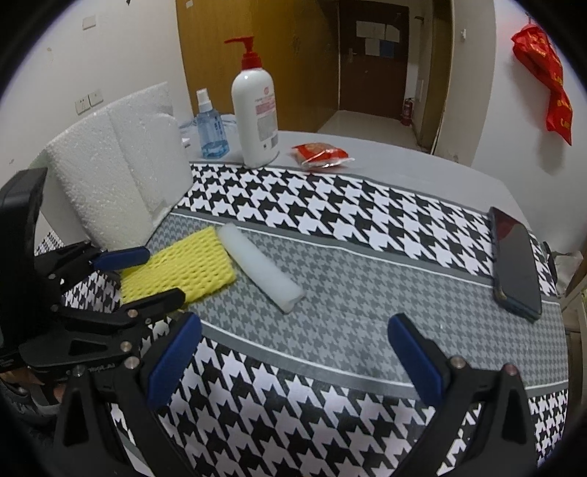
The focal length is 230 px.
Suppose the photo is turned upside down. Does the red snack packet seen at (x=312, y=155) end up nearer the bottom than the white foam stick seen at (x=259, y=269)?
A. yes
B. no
A
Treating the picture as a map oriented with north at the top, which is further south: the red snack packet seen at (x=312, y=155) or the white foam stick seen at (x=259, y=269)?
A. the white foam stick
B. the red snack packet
A
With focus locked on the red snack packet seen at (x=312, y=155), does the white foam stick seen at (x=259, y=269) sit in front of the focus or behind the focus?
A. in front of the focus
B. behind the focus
A
